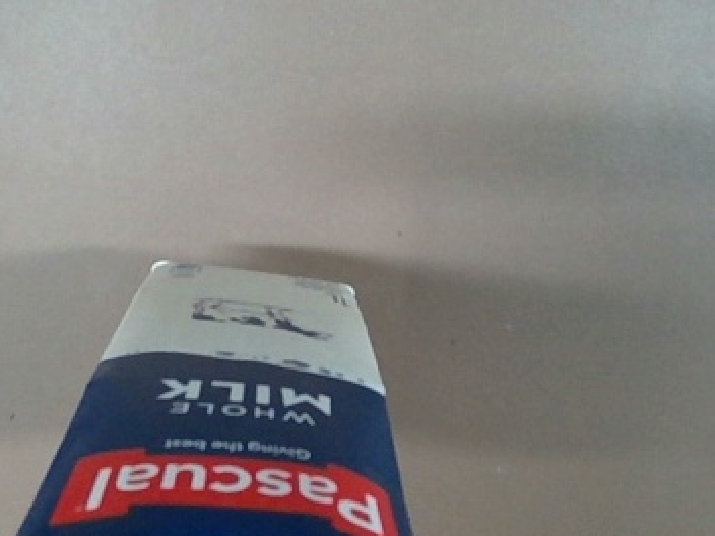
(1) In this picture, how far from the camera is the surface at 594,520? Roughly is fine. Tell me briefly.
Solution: It's roughly 0.40m from the lens.
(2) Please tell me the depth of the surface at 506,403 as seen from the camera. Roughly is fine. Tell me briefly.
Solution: 0.38m.
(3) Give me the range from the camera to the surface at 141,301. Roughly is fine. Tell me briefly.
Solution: Roughly 0.20m.
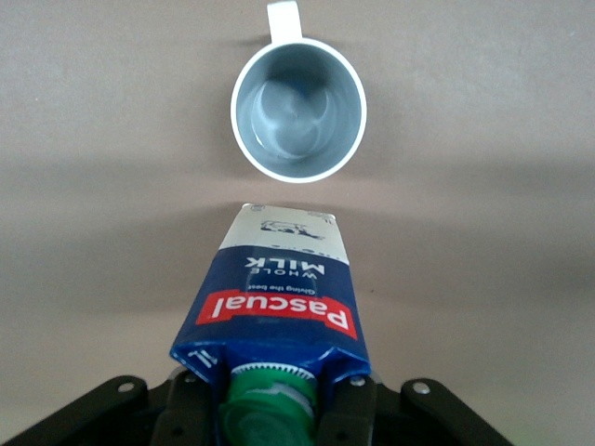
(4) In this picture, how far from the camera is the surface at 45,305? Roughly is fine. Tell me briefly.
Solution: It's roughly 0.34m from the lens.
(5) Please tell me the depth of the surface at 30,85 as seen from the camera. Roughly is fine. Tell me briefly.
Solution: 0.29m.
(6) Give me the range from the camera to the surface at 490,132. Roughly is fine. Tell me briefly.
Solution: Roughly 0.32m.
